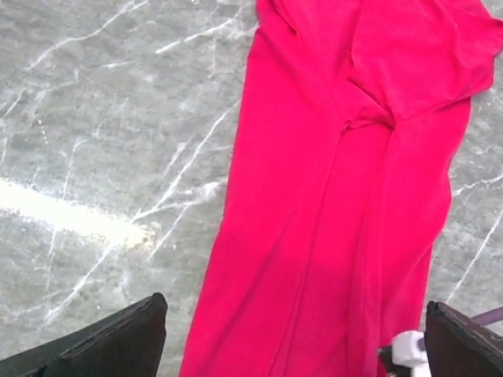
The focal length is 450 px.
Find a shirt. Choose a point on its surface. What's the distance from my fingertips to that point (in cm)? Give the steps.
Where the fingertips would meet: at (293, 310), depth ~ 14.9 cm
Shirt: at (337, 207), depth ~ 43.1 cm
Ahead = object depth - fingertip depth = 43.1 - 14.9 = 28.2 cm
Right of the fingertips ~ 3.0 cm
Down from the fingertips ~ -6.4 cm
Straight-line distance = sqrt(ahead**2 + right**2 + down**2) = sqrt(28.2**2 + 3.0**2 + (-6.4)**2) = 29.1 cm
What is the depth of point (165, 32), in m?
0.403
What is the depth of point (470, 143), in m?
0.509
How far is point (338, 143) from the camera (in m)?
0.434
